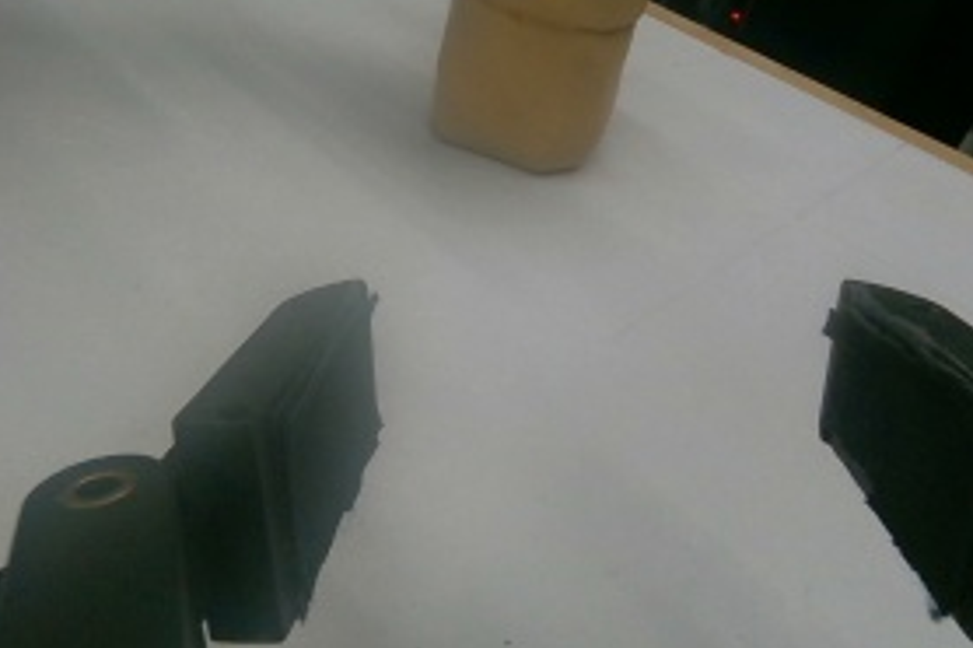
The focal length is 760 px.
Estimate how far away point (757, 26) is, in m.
1.88
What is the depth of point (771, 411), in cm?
21.2
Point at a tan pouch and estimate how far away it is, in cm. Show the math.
Pixel: (544, 12)
Edge pixels: (451, 25), (621, 62)
Span in the image = sqrt((621 - 451)^2 + (62 - 25)^2) = 174 px
Actual span: about 6.1 cm
Distance from the camera = focal length * actual span / span in the image = 760 * 6.1 / 174 = 26.6 cm
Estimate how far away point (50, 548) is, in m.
0.06
